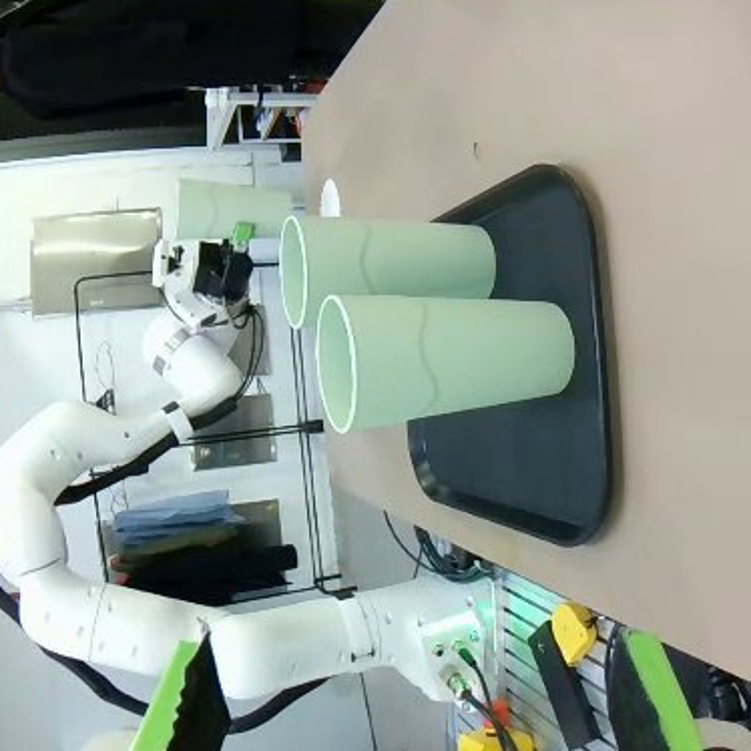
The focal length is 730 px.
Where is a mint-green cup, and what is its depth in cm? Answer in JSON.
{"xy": [400, 360], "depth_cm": 42.5}
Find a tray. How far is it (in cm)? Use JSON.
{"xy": [525, 466], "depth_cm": 55.9}
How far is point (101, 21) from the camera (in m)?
1.870
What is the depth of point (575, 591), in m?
0.513
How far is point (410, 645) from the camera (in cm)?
96.1
